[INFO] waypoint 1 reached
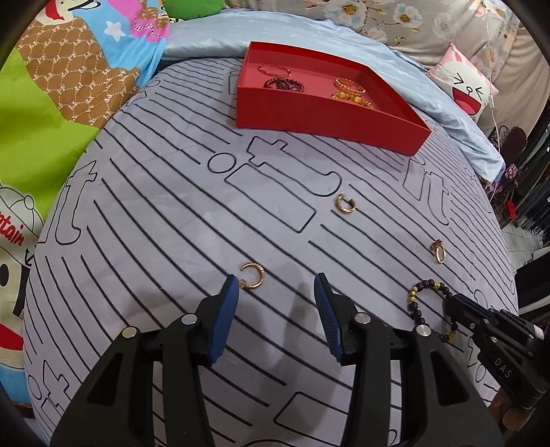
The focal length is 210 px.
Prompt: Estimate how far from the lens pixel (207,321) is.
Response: approximately 77 mm

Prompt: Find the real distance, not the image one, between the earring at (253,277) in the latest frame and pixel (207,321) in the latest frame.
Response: approximately 60 mm

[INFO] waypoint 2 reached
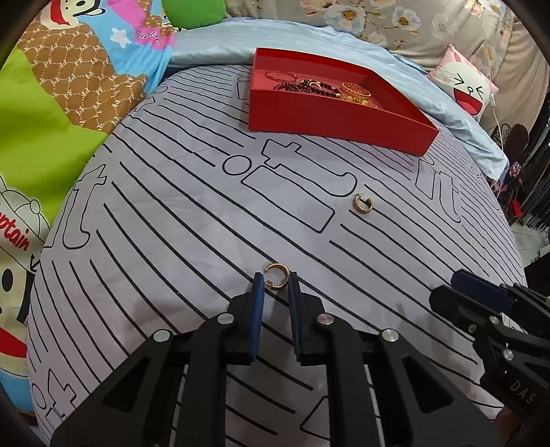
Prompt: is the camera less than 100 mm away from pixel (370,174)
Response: nope

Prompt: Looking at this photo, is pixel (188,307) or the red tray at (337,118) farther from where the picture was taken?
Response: the red tray at (337,118)

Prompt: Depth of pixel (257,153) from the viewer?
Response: approximately 189 mm

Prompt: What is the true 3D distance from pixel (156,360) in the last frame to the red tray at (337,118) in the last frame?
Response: approximately 235 mm

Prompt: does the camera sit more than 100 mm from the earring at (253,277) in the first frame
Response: yep

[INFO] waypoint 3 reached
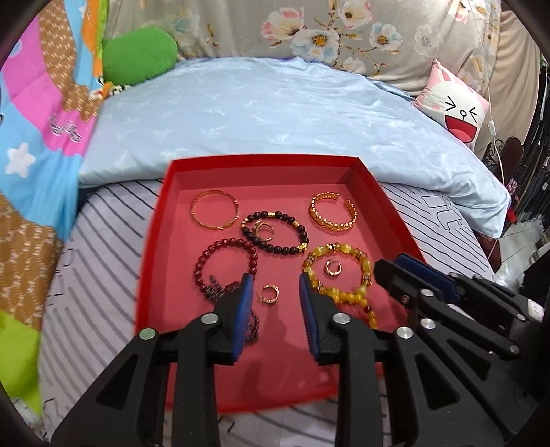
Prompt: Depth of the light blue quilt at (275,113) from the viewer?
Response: approximately 351 mm

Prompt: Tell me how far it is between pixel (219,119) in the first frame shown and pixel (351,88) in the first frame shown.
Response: approximately 248 mm

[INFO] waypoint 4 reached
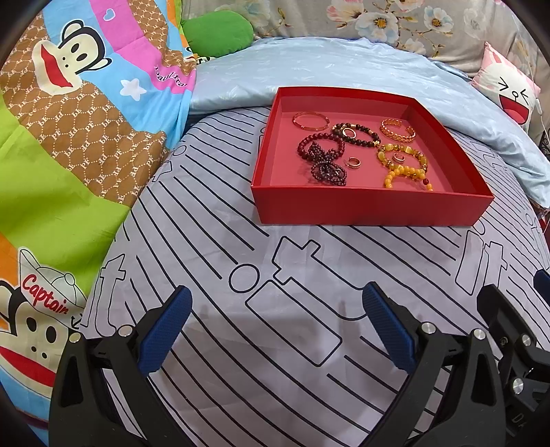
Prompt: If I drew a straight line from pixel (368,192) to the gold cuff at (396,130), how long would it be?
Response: approximately 220 mm

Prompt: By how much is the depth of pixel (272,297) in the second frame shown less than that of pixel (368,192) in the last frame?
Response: 21 mm

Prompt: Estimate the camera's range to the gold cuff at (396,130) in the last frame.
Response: approximately 274 mm

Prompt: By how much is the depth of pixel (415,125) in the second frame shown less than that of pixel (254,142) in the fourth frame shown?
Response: 89 mm

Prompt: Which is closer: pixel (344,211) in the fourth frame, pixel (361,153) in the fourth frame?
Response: pixel (344,211) in the fourth frame

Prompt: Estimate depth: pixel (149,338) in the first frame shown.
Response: approximately 66 mm

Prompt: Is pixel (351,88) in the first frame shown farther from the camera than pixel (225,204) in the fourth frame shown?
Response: yep

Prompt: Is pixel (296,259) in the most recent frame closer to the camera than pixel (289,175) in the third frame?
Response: yep

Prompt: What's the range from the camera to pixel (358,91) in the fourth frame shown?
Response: approximately 277 mm

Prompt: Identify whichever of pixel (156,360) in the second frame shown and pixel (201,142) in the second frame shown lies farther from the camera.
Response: pixel (201,142) in the second frame shown

